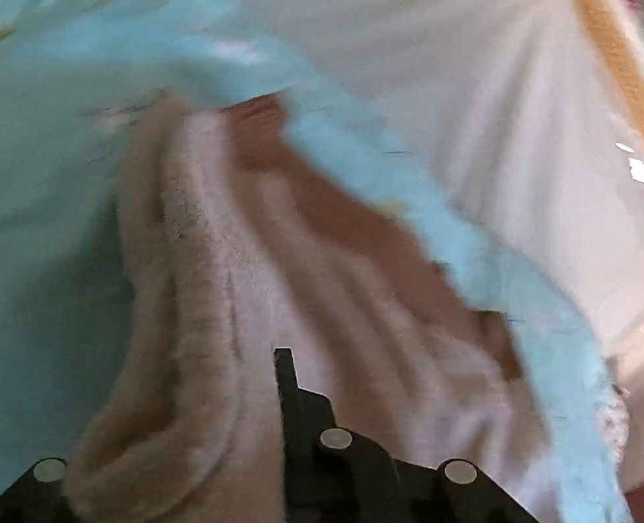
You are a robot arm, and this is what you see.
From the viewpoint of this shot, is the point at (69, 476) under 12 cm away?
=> yes
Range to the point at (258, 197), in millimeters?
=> 227 mm
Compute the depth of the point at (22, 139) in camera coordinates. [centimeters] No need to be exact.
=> 17 cm
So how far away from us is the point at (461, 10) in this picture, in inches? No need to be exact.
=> 14 in
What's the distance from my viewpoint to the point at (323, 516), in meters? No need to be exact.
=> 0.07 m
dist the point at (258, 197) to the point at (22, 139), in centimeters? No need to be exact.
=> 14 cm
